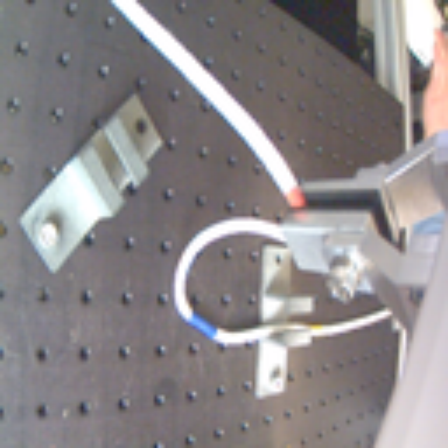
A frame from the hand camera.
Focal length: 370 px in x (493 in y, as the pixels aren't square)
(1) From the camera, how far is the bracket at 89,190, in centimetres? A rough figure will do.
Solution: Approximately 19 cm.
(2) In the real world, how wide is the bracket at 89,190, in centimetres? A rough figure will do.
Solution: Approximately 3 cm.
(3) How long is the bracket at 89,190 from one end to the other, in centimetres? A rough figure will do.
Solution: Approximately 9 cm.
